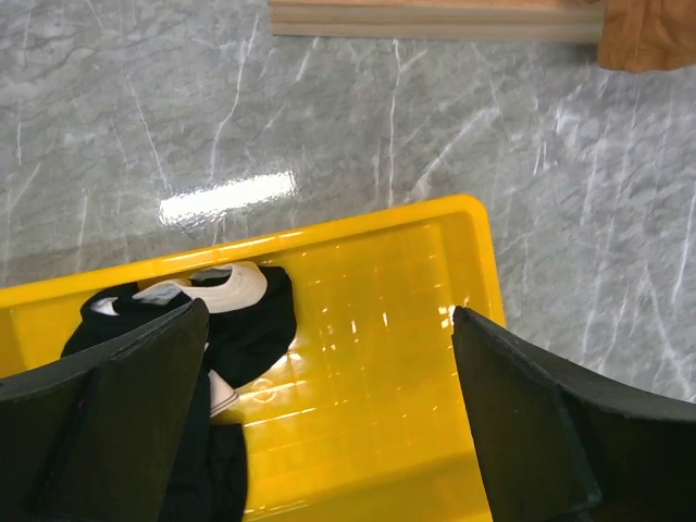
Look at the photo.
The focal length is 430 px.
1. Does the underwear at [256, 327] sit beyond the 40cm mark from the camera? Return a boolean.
false
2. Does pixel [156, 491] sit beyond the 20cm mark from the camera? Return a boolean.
false
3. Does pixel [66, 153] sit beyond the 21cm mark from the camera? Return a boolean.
true
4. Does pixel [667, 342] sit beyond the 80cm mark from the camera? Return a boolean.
false
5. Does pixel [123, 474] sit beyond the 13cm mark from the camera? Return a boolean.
false
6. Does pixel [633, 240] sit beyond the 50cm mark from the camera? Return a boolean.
false
